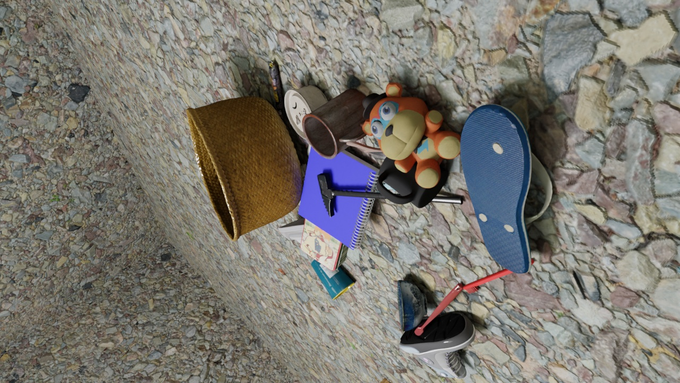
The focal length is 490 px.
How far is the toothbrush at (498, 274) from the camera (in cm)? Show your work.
Opposite edges: (463, 290), (534, 262)
True size parallel to the image plane ≈ 13.4 cm
Size in pixels = √((534 − 463)² + (290 − 262)²) = 76 px
Depth = focal length × true size / size in pixels = 490 × 13.4 / 76 = 86.4 cm
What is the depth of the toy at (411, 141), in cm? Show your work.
Opposite edges: (367, 95), (452, 159)
True size parallel to the image plane ≈ 16.4 cm
Size in pixels = √((452 − 367)² + (159 − 95)²) = 106 px
Depth = focal length × true size / size in pixels = 490 × 16.4 / 106 = 75.8 cm
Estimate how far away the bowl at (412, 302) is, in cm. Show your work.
Opposite edges: (405, 280), (408, 330)
True size parallel to the image plane ≈ 11.3 cm
Size in pixels = √((408 − 405)² + (330 − 280)²) = 50 px
Depth = focal length × true size / size in pixels = 490 × 11.3 / 50 = 110.7 cm
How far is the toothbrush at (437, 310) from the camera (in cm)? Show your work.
Opposite edges: (462, 284), (415, 334)
True size parallel to the image plane ≈ 14.4 cm
Size in pixels = √((462 − 415)² + (334 − 284)²) = 69 px
Depth = focal length × true size / size in pixels = 490 × 14.4 / 69 = 102.3 cm
